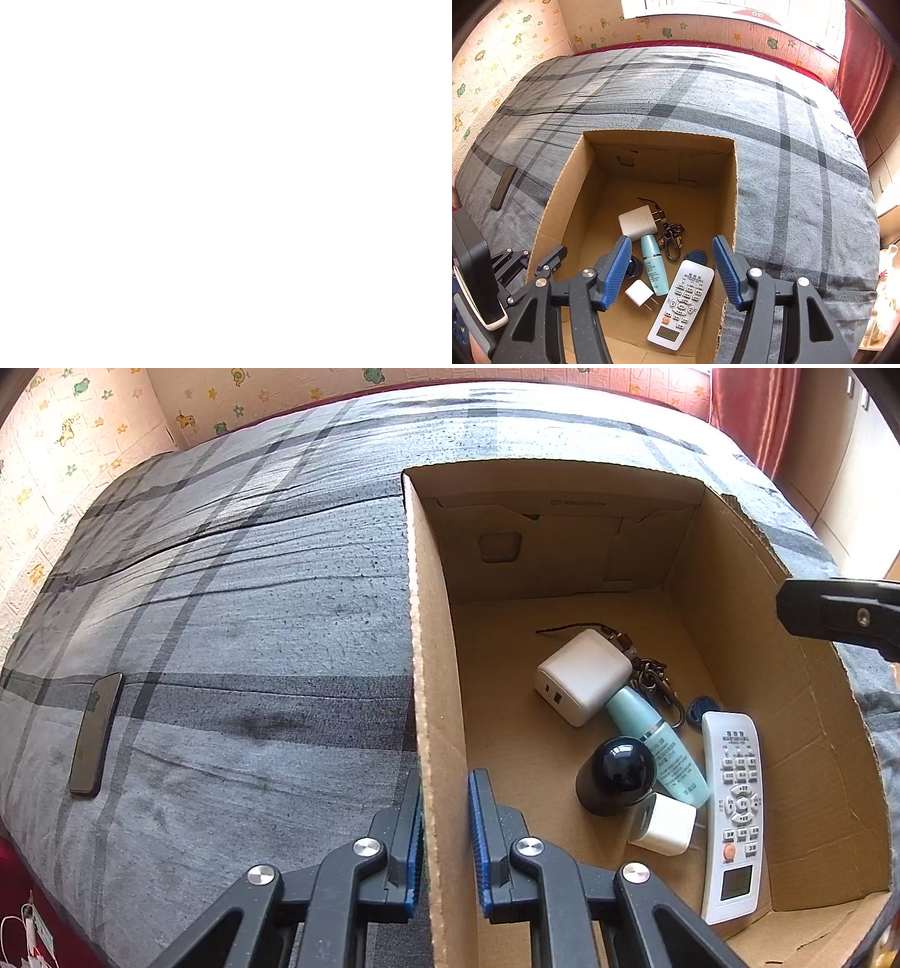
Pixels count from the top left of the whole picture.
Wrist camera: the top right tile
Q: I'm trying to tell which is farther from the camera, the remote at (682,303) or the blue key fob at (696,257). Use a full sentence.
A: Of the remote at (682,303) and the blue key fob at (696,257), the one with the larger depth is the blue key fob.
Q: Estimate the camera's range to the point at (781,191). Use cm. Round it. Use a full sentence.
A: The range from the camera to the point at (781,191) is 27 cm.
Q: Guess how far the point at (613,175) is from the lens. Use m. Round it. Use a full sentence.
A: The camera is separated from the point at (613,175) by 0.30 m.
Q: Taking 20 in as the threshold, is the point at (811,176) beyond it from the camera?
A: no
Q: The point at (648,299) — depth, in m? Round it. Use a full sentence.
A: The distance between the lens and the point at (648,299) is 0.21 m.
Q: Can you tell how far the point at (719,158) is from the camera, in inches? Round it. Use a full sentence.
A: The point at (719,158) is at a depth of 9 in.
